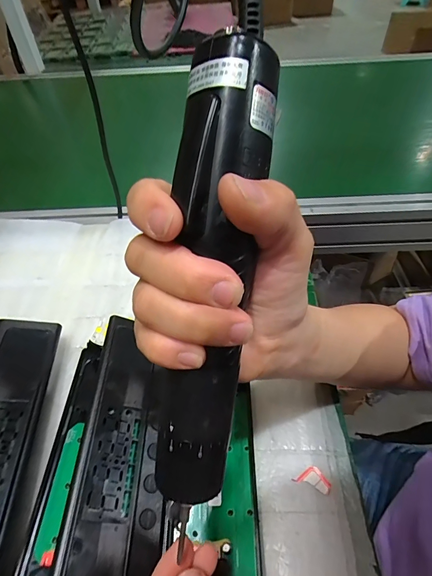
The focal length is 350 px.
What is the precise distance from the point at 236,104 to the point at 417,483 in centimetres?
42.2

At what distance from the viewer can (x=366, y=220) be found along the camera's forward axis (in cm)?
50.5

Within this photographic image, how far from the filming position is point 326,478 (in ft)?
0.898

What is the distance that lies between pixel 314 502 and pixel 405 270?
107.4cm

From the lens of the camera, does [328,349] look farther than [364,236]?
No

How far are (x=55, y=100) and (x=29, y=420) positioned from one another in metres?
1.009

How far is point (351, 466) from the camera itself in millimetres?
284

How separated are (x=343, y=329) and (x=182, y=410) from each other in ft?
0.454

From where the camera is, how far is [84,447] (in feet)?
0.826

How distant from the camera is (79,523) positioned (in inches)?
8.76

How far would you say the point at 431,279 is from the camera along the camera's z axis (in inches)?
46.17

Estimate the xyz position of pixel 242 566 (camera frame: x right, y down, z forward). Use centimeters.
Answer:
(1.8, 18.7, 23.3)

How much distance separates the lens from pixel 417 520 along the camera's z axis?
34.3 centimetres

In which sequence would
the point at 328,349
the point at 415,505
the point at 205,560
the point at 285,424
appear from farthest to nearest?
1. the point at 415,505
2. the point at 285,424
3. the point at 328,349
4. the point at 205,560

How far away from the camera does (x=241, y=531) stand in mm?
246

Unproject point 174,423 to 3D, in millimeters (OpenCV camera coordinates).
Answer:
(-18, 59, 152)

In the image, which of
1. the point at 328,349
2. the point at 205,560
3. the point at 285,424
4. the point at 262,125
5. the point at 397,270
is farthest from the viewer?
the point at 397,270

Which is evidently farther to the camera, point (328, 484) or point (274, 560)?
point (328, 484)

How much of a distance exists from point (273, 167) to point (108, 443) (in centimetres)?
92.1

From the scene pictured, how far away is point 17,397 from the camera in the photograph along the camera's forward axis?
0.934 feet

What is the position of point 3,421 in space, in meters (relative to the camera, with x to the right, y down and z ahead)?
(-0.164, 0.103, 0.269)

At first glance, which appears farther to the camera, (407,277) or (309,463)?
(407,277)

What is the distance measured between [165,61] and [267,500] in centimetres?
103.5
